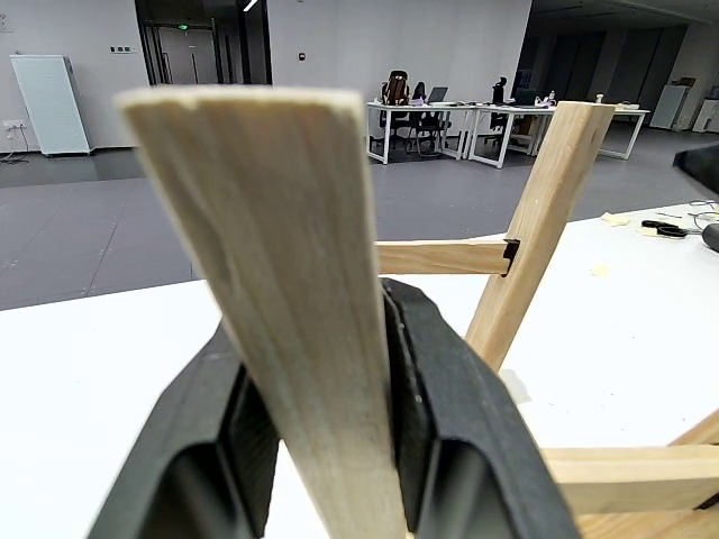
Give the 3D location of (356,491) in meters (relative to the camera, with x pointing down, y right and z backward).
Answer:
(0.050, 0.001, -0.081)

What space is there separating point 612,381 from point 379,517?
30.1cm

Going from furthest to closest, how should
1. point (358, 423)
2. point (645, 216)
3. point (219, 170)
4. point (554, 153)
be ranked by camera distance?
point (645, 216)
point (554, 153)
point (358, 423)
point (219, 170)

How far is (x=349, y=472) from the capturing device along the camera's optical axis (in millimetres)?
76

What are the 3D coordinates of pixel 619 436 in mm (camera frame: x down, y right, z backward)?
(115, 195, -249)

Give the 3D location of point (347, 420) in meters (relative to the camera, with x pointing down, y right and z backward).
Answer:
(0.027, -0.001, -0.066)

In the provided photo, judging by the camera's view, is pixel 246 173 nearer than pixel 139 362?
Yes

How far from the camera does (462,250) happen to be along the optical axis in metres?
0.207

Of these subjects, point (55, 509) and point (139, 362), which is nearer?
point (55, 509)

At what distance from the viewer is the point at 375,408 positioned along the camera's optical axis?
0.064 metres

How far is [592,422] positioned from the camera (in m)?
0.258

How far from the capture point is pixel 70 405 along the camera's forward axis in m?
0.250

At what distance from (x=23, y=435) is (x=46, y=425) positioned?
1.4 centimetres

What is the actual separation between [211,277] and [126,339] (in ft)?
1.052

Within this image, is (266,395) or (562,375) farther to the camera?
(562,375)

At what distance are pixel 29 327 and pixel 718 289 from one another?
0.792 metres

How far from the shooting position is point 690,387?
292mm

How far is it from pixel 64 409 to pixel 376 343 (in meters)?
0.299

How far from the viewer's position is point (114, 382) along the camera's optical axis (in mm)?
270

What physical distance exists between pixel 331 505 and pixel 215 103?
8.9cm

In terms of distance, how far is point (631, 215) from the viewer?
68.9 cm

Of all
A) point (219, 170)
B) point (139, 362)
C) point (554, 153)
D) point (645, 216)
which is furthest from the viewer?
point (645, 216)

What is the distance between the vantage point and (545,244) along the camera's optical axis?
197mm
